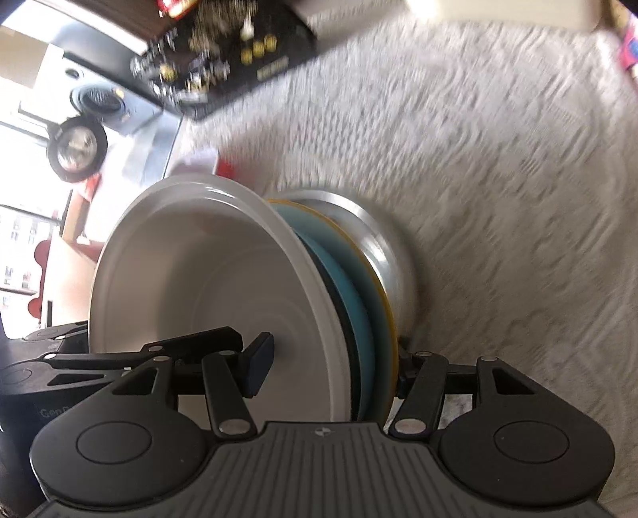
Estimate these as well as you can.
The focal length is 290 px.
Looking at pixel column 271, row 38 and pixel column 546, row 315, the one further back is pixel column 271, row 38.
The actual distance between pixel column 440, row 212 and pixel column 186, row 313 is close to 19.7 cm.
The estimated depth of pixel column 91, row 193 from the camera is 204.7 cm.
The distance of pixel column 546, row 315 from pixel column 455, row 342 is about 7.4 cm.
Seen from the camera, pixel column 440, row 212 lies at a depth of 22.3 cm.
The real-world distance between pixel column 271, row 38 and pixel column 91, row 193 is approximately 274.2 cm.
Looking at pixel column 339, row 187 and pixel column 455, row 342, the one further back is pixel column 339, row 187.
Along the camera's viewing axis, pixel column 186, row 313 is 15.3 cm out.
